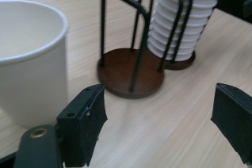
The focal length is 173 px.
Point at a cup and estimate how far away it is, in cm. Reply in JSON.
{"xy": [17, 60], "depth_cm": 11.3}
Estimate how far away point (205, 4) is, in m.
0.235
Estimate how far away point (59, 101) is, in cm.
18.4
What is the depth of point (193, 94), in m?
0.273
